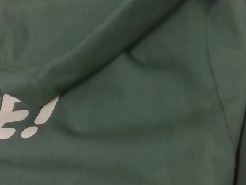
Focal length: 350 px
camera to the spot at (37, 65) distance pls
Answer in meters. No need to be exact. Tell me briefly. The distance from the camera to the spot at (37, 65) is 0.30 meters.
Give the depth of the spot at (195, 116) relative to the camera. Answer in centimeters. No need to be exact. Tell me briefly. Along the camera's viewing axis, the spot at (195, 116) is 23 centimeters out.
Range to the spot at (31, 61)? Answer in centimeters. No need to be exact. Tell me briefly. Relative to the camera, the spot at (31, 61) sits at a depth of 31 centimeters.
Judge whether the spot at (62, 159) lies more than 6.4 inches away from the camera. Yes.
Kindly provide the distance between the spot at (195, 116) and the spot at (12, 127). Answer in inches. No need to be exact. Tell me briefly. The estimated distance from the spot at (12, 127) to the spot at (195, 116) is 6 inches.
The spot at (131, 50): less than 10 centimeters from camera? No.
